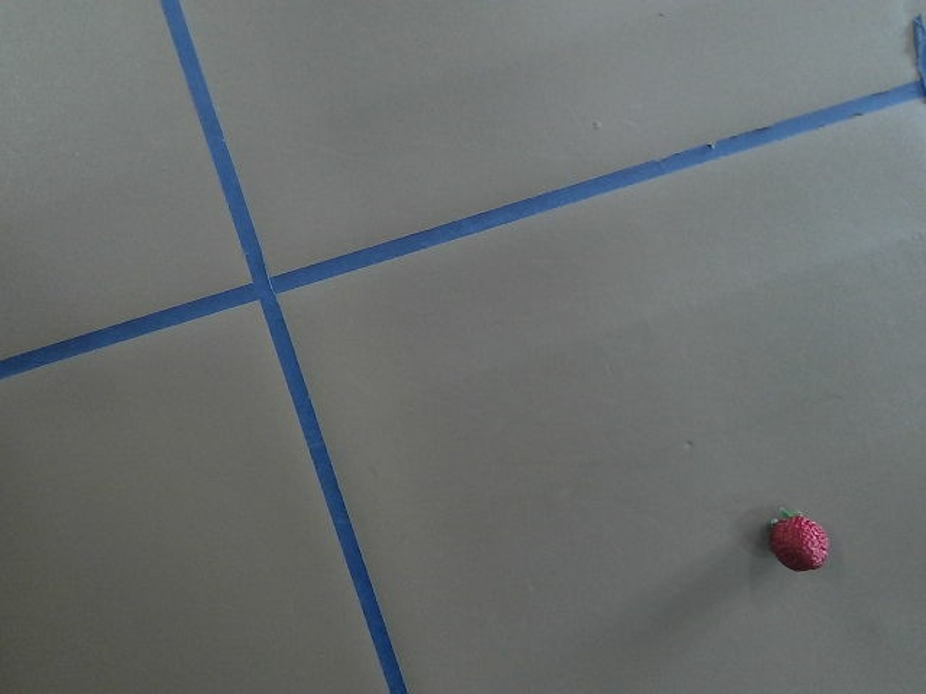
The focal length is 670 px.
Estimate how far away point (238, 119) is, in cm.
37.1
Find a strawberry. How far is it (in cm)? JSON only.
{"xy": [799, 541], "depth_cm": 37.3}
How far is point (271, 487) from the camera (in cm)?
38.2
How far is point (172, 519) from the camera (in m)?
0.380
